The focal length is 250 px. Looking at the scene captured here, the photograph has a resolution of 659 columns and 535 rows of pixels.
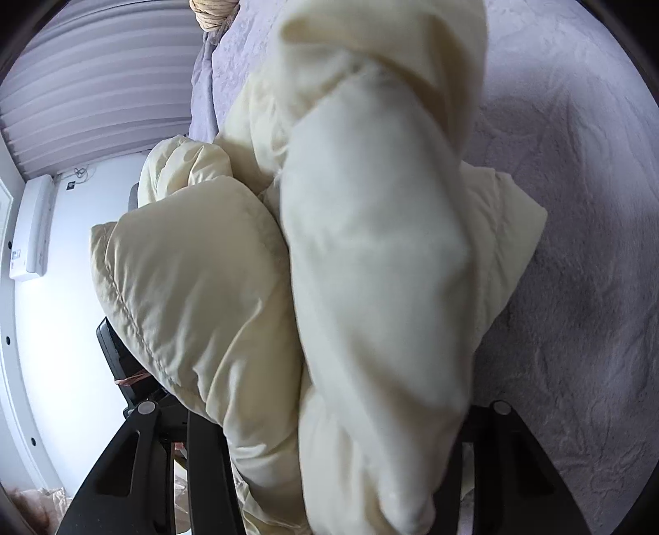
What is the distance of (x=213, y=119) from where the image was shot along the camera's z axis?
1.471 feet

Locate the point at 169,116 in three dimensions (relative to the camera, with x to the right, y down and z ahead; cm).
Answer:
(-123.2, -130.9, 142.1)

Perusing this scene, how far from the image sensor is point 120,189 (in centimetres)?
153.1

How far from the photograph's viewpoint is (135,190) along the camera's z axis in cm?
146.6

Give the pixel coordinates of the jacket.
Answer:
(370, 205)

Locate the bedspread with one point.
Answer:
(577, 205)

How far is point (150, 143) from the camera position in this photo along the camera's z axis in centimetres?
161.4

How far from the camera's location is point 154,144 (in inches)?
65.17

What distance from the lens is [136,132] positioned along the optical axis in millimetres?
1391

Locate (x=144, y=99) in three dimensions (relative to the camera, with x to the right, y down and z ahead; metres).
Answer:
(-1.291, -1.301, 1.108)

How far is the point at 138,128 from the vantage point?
1.36m

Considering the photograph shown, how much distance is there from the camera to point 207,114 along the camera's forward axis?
47.5 cm
